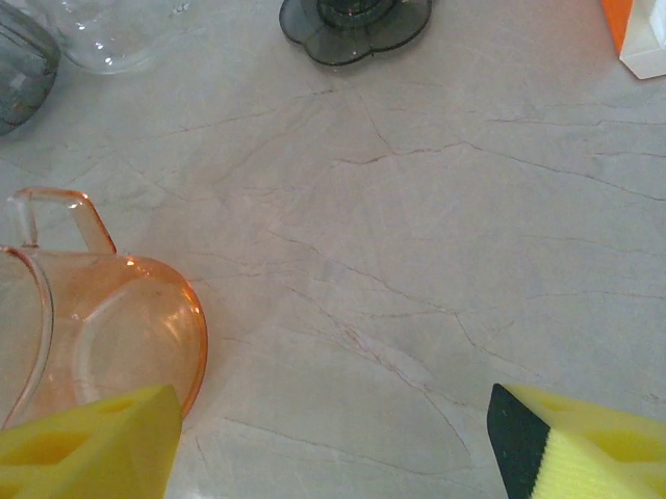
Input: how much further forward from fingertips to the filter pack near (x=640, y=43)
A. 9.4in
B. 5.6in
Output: B. 5.6in
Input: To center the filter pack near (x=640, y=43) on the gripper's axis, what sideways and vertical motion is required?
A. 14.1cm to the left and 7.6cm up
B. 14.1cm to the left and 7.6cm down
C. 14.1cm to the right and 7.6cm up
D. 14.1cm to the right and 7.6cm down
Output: C. 14.1cm to the right and 7.6cm up
